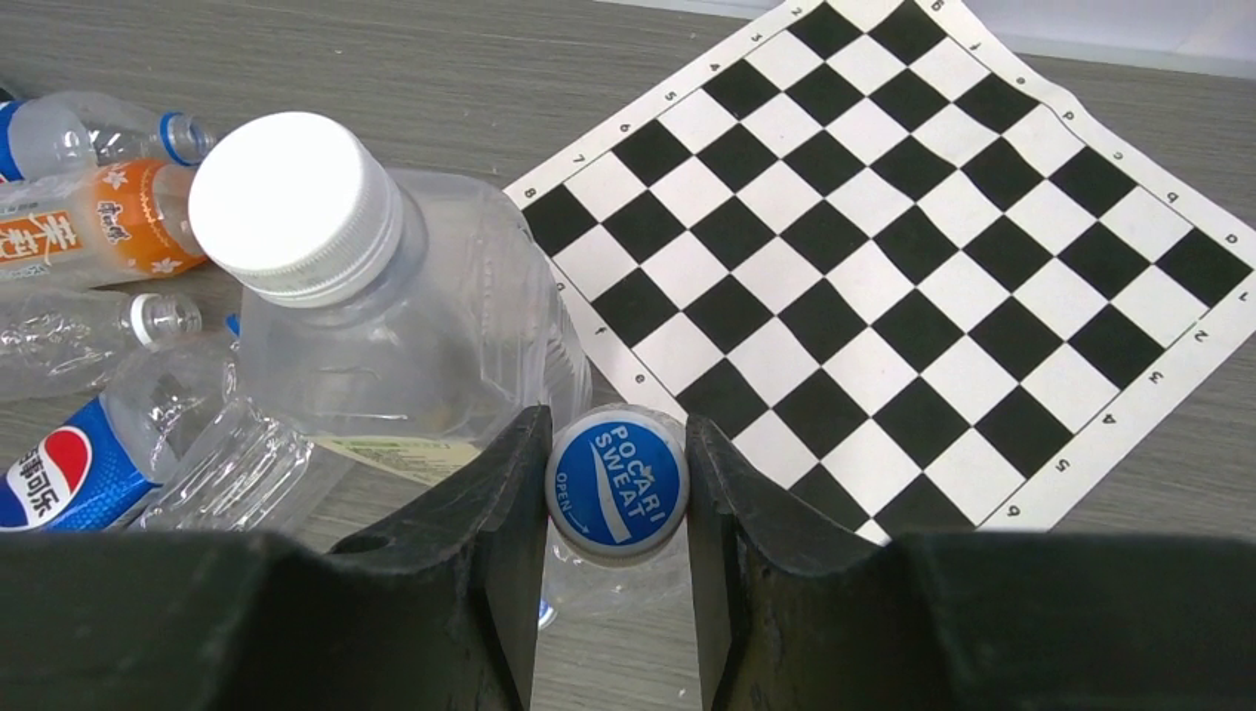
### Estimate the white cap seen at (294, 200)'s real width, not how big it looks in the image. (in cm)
About 4.2 cm.

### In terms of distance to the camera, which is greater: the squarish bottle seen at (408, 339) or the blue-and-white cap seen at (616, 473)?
The squarish bottle.

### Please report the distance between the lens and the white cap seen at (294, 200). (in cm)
About 13.1 cm.

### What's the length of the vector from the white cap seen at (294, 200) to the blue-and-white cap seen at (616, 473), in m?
About 0.086 m.

